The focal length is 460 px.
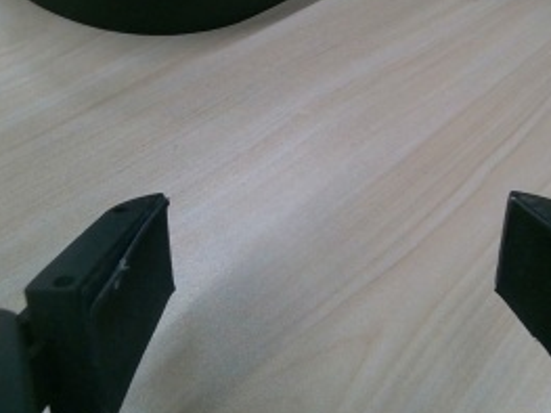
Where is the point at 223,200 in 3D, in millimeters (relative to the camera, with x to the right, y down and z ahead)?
(-17, -2, 154)

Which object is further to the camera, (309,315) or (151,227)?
(309,315)

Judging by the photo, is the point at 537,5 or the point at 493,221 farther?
the point at 537,5

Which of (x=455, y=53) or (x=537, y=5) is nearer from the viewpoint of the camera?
(x=455, y=53)

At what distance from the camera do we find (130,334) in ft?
0.260

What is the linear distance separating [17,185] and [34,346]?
96 millimetres

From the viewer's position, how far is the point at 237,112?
0.171 metres

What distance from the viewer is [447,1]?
0.220 metres

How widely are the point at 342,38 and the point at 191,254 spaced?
0.117 meters

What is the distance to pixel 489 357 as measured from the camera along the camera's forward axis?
0.143 meters

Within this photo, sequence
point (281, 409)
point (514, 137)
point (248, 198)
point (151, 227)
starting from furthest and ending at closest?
point (514, 137) → point (248, 198) → point (281, 409) → point (151, 227)

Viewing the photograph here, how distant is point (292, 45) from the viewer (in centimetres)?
19.0

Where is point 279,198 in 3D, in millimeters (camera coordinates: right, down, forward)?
(2, -3, 157)

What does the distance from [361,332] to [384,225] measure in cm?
3.9

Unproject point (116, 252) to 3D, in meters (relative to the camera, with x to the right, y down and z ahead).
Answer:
(-0.026, 0.008, 0.076)

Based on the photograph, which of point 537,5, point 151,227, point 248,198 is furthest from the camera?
point 537,5

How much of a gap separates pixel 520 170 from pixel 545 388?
0.083 meters

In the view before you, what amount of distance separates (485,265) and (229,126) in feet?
0.341

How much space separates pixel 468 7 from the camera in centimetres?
22.0

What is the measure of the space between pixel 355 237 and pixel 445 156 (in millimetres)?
55

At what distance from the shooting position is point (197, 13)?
0.577 feet

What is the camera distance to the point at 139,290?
3.28 inches

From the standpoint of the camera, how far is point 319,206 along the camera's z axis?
0.520ft
